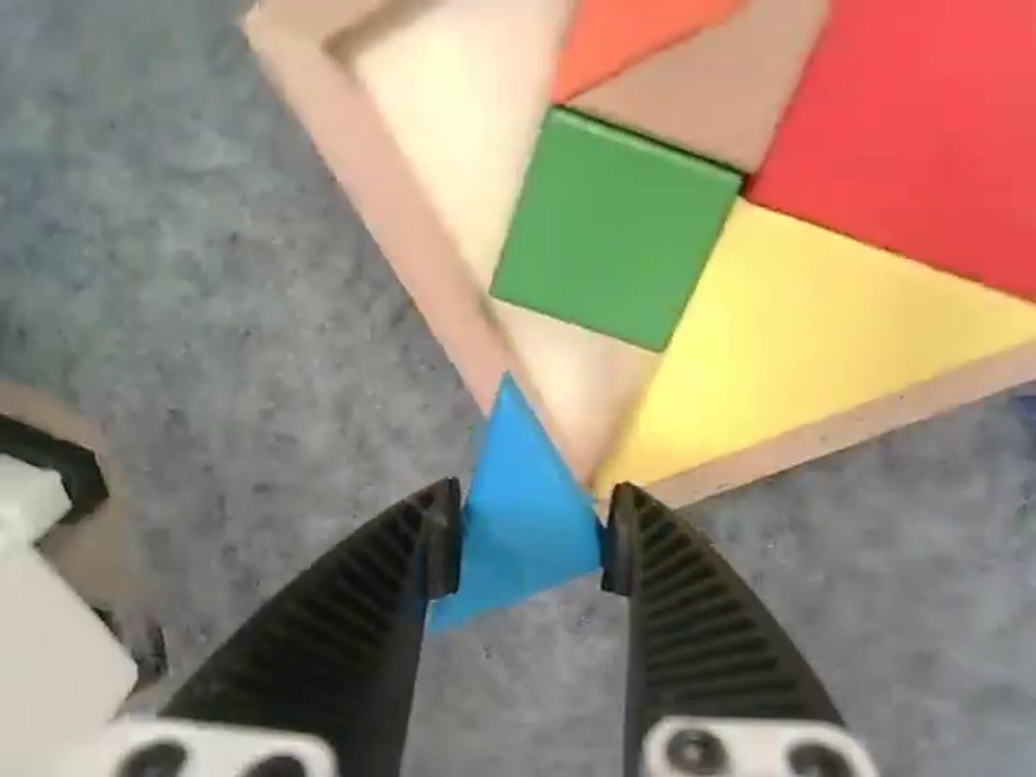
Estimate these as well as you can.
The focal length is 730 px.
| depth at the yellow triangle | 13.9cm |
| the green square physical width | 3.5cm |
